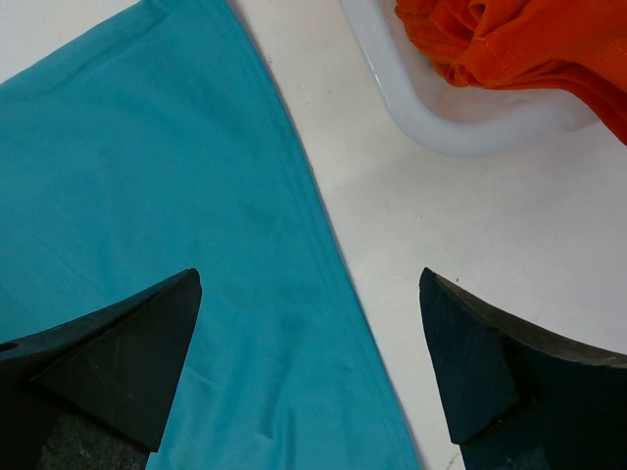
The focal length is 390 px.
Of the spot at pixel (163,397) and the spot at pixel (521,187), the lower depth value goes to the spot at pixel (163,397).
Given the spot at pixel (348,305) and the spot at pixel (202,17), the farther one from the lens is the spot at pixel (348,305).
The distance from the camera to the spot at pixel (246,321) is thirty centimetres.
